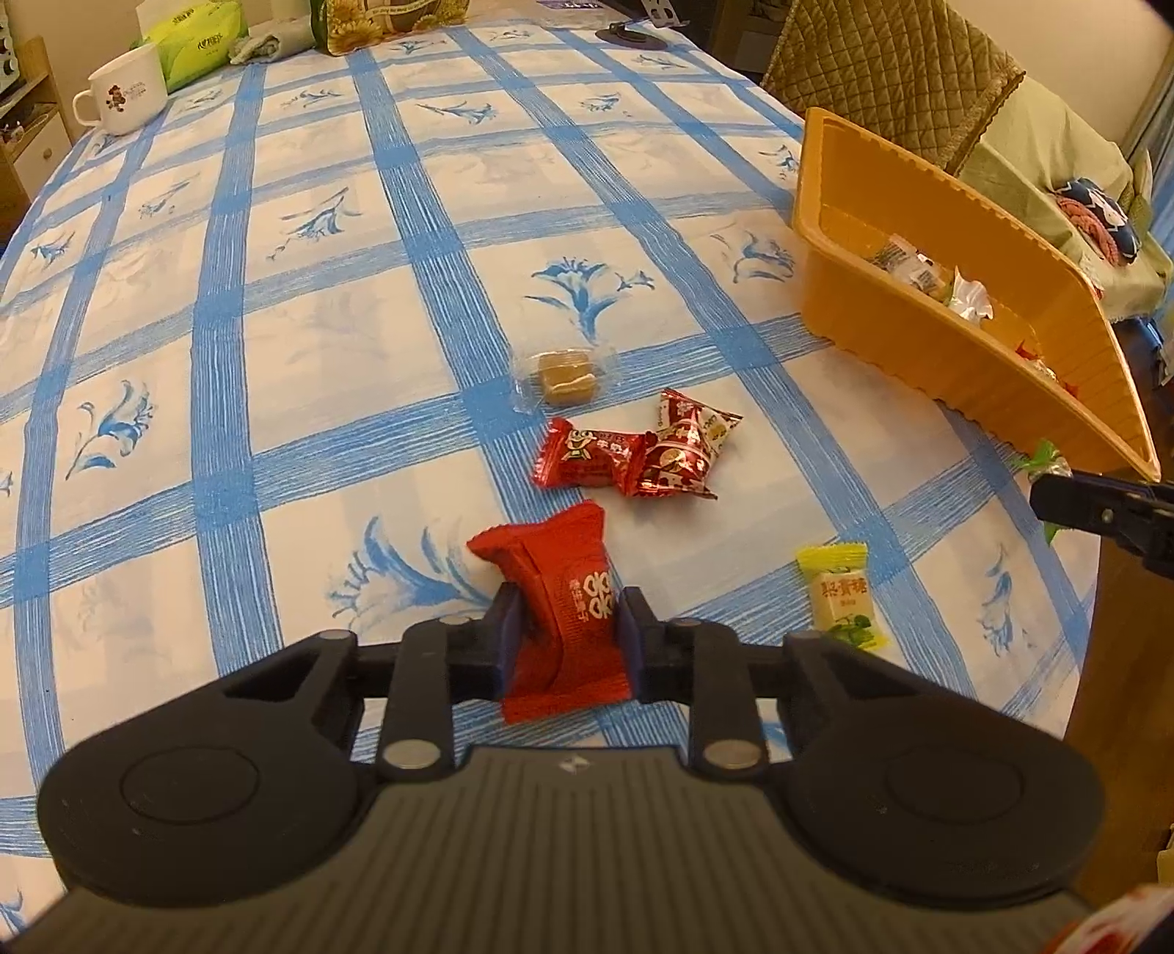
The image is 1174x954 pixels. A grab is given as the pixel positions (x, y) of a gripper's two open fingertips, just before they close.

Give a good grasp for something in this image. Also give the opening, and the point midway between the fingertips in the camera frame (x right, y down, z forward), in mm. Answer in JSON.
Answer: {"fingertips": [[500, 360], [629, 409]], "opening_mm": 58, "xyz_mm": [-4, -33, 224]}

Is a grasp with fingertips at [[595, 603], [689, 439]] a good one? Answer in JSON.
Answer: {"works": false, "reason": "finger_hits_object"}

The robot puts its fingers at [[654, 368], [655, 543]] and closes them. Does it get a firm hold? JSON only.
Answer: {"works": true}

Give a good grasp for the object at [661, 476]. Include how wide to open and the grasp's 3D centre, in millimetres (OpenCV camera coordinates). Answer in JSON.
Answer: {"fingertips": [[522, 444], [748, 458]], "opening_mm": 90, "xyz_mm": [26, -5, 210]}

